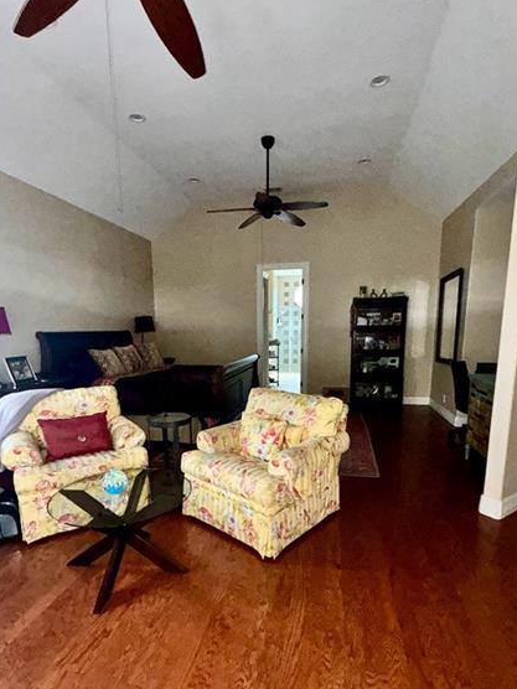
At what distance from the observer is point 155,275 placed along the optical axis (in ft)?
25.1

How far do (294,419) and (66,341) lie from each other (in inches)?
137

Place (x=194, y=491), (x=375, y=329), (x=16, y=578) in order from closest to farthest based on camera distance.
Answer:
(x=16, y=578) < (x=194, y=491) < (x=375, y=329)

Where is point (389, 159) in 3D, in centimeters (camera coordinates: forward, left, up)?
(567, -172, 239)

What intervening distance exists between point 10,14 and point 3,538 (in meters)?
3.50

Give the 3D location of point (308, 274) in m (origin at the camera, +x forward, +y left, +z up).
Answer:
(7.10, -0.84, 1.15)

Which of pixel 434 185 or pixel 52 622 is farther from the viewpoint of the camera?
pixel 434 185

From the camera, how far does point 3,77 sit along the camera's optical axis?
335 centimetres

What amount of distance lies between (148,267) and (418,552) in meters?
6.55

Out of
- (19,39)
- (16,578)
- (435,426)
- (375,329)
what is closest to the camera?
(16,578)

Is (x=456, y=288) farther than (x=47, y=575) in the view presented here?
Yes

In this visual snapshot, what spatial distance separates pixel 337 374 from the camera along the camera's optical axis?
7.07 meters

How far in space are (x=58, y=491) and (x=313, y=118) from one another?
426 cm

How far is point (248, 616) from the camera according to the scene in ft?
5.72

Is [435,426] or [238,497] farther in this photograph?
[435,426]

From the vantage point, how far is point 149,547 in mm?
2069

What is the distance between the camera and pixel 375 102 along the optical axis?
4230 mm

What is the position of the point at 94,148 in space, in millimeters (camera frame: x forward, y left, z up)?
(4684, 1847, 2155)

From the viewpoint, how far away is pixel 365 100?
420 centimetres

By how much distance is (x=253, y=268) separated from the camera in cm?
730

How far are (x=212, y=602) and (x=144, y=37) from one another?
3838 millimetres

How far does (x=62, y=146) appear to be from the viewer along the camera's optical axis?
439cm

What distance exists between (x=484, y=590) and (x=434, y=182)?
16.6ft
